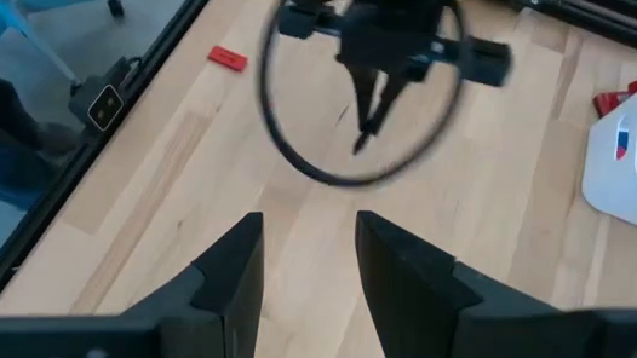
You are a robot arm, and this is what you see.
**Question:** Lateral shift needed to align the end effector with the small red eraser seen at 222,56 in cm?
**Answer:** Estimate: 8.5 centimeters left.

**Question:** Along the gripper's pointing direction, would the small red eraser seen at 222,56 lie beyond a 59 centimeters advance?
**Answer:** nope

